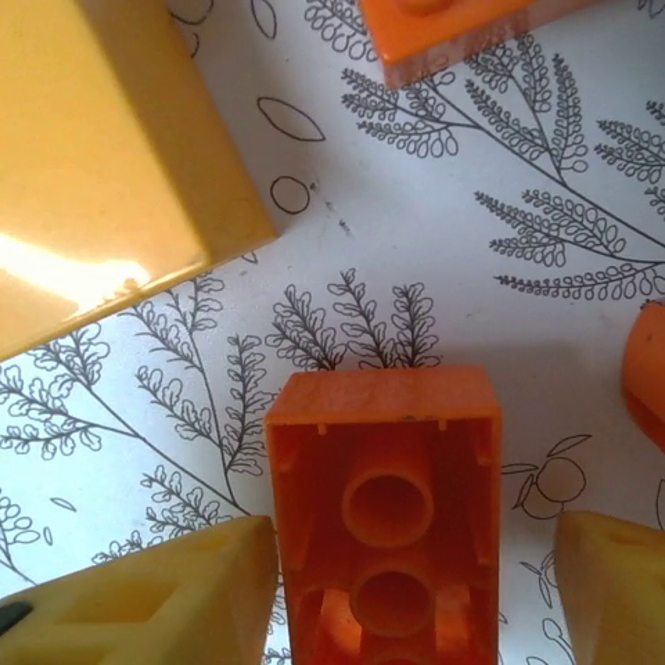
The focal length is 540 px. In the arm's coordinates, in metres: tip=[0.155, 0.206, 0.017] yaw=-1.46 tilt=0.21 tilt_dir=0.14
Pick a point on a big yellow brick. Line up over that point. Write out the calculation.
Big yellow brick: at (87, 182)
Spot straight below the gripper: (416, 538)
Error right in the picture ~ -0.034 m
Error up in the picture ~ 0.059 m
Picture right, in the arm's axes = (cos(yaw), sin(yaw)) = (cos(-1.46), sin(-1.46)) = (0.111, -0.994)
Picture up, in the arm's axes = (-sin(yaw), cos(yaw)) = (0.994, 0.111)
Move = error right * picture right + error up * picture up = -0.034 * (0.111, -0.994) + 0.059 * (0.994, 0.111) = (0.055, 0.040) m
Target = tip + move = (0.155, 0.206) + (0.055, 0.040) = (0.210, 0.246) m
Distance to move = sqrt(0.055**2 + 0.040**2) = 0.068 m
Lined up already (within 0.02 m)? 0.068 >= 0.02, so no
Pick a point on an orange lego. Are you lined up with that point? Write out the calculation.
Orange lego: at (385, 499)
Spot straight below the gripper: (416, 538)
Error right in the picture ~ -0.005 m
Error up in the picture ~ 0.013 m
Picture right, in the arm's axes = (cos(yaw), sin(yaw)) = (cos(-1.46), sin(-1.46)) = (0.111, -0.994)
Picture up, in the arm's axes = (-sin(yaw), cos(yaw)) = (0.994, 0.111)
Move = error right * picture right + error up * picture up = -0.005 * (0.111, -0.994) + 0.013 * (0.994, 0.111) = (0.012, 0.006) m
Target = tip + move = (0.155, 0.206) + (0.012, 0.006) = (0.167, 0.212) m
Distance to move = sqrt(0.012**2 + 0.006**2) = 0.013 m
Lined up (within 0.02 m)? 0.013 < 0.02, so yes
